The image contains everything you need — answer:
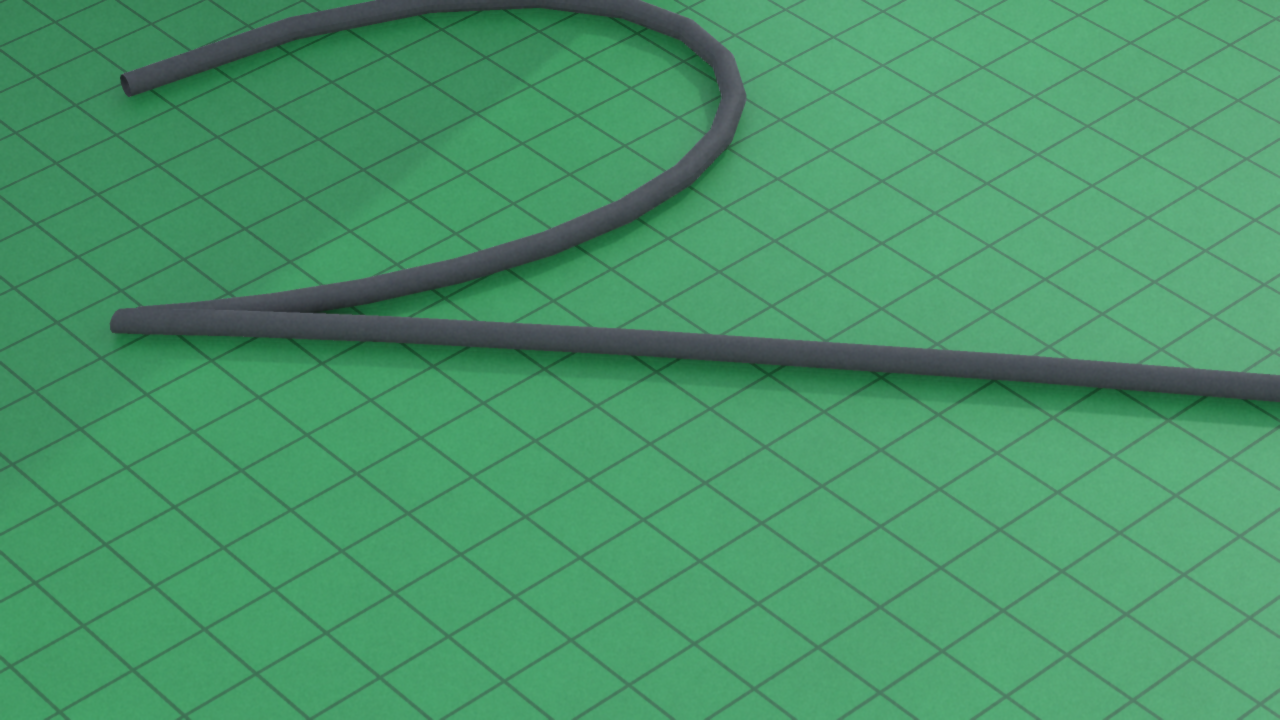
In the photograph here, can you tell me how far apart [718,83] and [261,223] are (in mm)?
86

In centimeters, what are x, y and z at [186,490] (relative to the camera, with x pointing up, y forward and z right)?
(-2.0, 51.5, -6.9)

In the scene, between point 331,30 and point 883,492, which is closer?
point 883,492

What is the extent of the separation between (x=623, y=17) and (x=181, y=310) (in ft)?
0.375

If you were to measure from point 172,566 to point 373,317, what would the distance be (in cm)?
6.1

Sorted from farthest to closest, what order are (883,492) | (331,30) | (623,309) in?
1. (331,30)
2. (623,309)
3. (883,492)

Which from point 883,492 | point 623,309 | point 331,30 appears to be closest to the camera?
point 883,492

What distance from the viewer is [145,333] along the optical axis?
543mm

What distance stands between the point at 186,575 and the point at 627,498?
6.7 centimetres

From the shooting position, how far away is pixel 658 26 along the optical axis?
24.01 inches

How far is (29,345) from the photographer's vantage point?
0.543 m

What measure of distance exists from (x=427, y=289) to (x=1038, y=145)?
0.366 feet

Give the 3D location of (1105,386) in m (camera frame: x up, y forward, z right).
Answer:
(-0.004, 0.529, 0.073)

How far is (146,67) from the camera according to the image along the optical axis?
1.963 ft

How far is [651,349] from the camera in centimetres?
53.6

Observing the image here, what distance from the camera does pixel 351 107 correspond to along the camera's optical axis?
0.595 meters

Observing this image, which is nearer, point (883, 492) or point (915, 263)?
point (883, 492)

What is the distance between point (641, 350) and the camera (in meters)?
0.536

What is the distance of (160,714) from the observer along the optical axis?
1.564 feet

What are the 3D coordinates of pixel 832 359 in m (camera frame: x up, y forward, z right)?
(0.000, 0.533, 0.030)

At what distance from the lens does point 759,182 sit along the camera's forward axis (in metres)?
0.576
